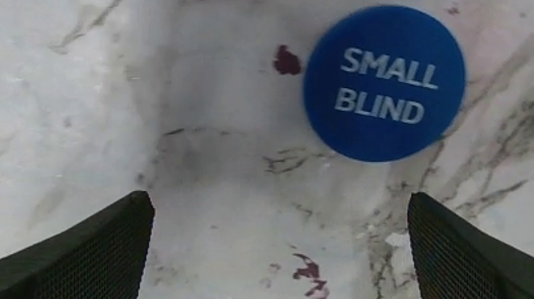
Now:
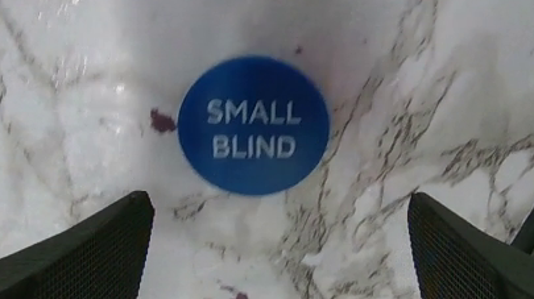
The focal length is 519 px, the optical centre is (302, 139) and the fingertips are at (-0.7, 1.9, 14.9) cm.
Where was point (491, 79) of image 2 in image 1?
out of view
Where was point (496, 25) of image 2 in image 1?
out of view
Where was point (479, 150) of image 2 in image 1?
out of view
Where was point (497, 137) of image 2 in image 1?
out of view
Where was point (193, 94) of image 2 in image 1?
[331, 36]
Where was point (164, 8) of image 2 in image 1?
out of view
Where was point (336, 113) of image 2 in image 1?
[471, 87]
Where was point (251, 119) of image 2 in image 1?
[387, 76]
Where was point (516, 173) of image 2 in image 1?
out of view
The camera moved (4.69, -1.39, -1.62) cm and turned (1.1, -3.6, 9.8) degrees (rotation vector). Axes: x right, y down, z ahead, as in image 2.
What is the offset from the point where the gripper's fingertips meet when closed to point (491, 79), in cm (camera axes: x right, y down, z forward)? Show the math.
Match in image 1: out of view, so can't triangulate
Depth by eye ≈ 17.2 cm
Right of the camera = (x - centre x) · depth / focal length = (491 - 302) · 17.2 / 519 = 6.3 cm
Down from the camera = (y - centre y) · depth / focal length = (79 - 139) · 17.2 / 519 = -2.0 cm
Offset = (right, down, depth) - fingertips = (6.3, -2.0, 17.2) - (-0.7, 1.9, 14.9) = (7.0, -3.9, 2.3) cm
Between the fingers? no
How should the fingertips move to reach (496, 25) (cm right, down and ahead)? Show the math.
Match in image 1: out of view, so can't triangulate
Depth by eye ≈ 16.5 cm
Right of the camera = (x - centre x) · depth / focal length = (496 - 302) · 16.5 / 519 = 6.2 cm
Down from the camera = (y - centre y) · depth / focal length = (25 - 139) · 16.5 / 519 = -3.6 cm
Offset = (right, down, depth) - fingertips = (6.2, -3.6, 16.5) - (-0.7, 1.9, 14.9) = (6.9, -5.5, 1.6) cm
Between the fingers? no
